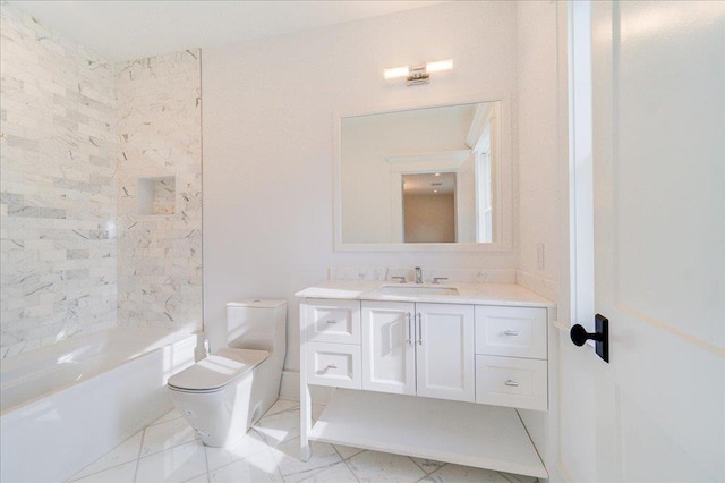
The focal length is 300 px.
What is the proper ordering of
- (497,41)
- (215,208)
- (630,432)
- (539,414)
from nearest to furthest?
(630,432) < (539,414) < (497,41) < (215,208)

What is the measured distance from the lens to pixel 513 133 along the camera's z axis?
185 centimetres

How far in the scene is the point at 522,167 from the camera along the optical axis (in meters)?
1.77

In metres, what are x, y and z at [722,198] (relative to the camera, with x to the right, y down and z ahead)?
(0.53, -0.06, 0.44)

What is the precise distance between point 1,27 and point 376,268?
290 cm

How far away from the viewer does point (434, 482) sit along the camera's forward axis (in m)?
1.46

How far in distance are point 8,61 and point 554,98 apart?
3299 millimetres

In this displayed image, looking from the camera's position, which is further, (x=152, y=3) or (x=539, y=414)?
(x=152, y=3)

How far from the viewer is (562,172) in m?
1.18

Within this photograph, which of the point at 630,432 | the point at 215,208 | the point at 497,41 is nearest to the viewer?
the point at 630,432

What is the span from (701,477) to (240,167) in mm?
2569

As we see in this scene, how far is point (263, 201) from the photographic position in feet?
7.48

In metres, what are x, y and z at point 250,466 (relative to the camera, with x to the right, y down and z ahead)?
(-0.58, 1.18, 1.56)

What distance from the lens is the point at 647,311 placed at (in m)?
0.61

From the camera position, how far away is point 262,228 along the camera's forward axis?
90.0 inches

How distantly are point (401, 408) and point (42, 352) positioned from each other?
2.47 m

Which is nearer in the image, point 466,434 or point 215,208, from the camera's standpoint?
point 466,434

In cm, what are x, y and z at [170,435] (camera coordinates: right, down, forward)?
(-117, 118, 181)

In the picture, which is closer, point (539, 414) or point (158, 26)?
point (539, 414)

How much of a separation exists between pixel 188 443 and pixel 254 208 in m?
1.56

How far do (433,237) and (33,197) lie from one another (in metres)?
2.79

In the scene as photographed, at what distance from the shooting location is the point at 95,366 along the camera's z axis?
211 centimetres

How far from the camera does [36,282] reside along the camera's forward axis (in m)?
2.10
